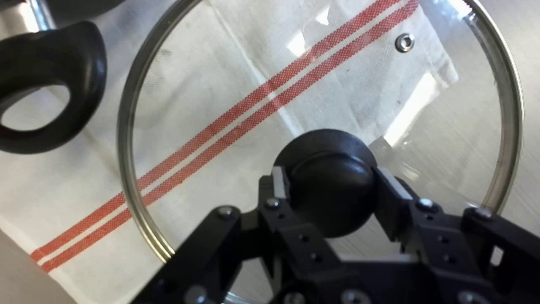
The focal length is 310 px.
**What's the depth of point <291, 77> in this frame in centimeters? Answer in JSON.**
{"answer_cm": 25.2}

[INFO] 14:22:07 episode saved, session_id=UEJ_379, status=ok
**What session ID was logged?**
The logged session ID is UEJ_379.

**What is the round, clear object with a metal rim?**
Lid

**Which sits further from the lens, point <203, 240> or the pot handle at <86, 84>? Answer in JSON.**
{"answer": "pot handle at <86, 84>"}

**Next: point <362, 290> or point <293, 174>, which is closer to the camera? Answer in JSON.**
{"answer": "point <362, 290>"}

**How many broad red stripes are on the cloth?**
Two

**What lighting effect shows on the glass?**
Bright white reflections

